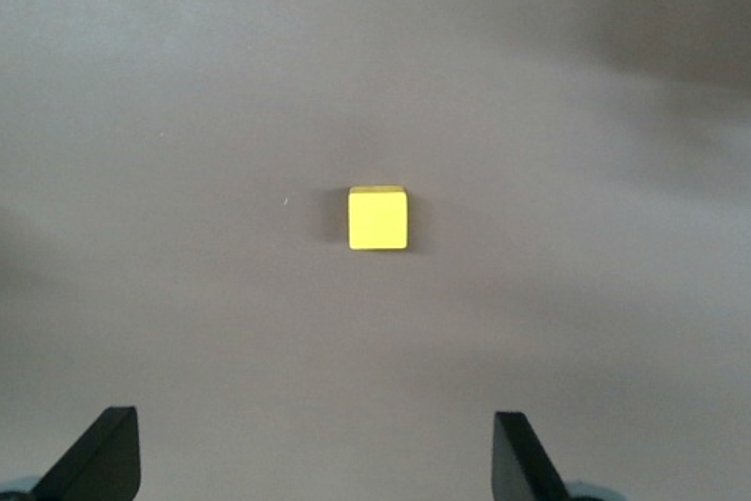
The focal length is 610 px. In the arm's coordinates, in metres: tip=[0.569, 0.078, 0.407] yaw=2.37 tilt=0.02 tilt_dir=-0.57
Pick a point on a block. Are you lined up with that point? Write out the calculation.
Block: pixel (377, 219)
Going straight down, the gripper lands at: (354, 226)
Error right in the picture ≈ 0.020 m
Error up in the picture ≈ 0.005 m
Picture right, in the arm's axes = (cos(yaw), sin(yaw)) = (cos(2.37), sin(2.37)) = (-0.717, 0.697)
Picture up, in the arm's axes = (-sin(yaw), cos(yaw)) = (-0.697, -0.717)
Move = error right * picture right + error up * picture up = 0.020 * (-0.717, 0.697) + 0.005 * (-0.697, -0.717) = (-0.018, 0.010) m
Goal = tip + move = (0.569, 0.078) + (-0.018, 0.010) = (0.551, 0.088) m
Length of the move = sqrt((-0.018)^2 + 0.010^2) = 0.021 m
Lined up (within 0.02 m)? 0.021 >= 0.02, so no
